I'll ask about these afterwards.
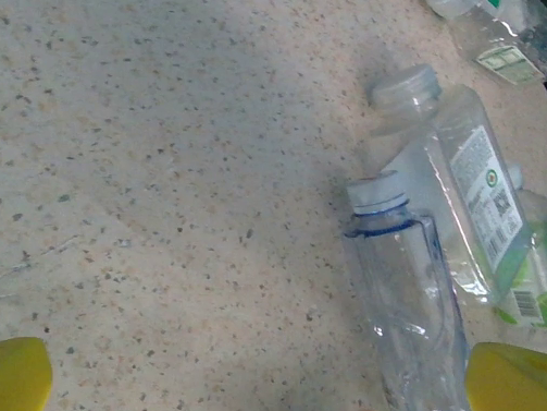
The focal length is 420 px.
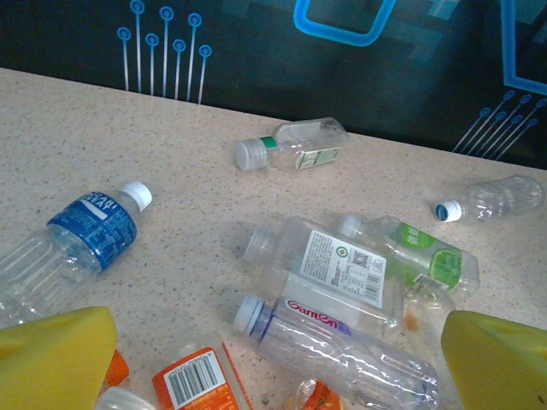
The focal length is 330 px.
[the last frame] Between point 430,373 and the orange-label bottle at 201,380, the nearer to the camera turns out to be the orange-label bottle at 201,380.
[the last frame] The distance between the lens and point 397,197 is twenty inches.
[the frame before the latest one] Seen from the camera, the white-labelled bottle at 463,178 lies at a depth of eleven inches.
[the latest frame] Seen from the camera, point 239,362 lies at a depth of twelve inches.
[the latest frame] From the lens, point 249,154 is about seventeen inches away.
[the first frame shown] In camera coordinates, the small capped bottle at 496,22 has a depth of fourteen inches.
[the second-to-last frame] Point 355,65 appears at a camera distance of twelve inches.
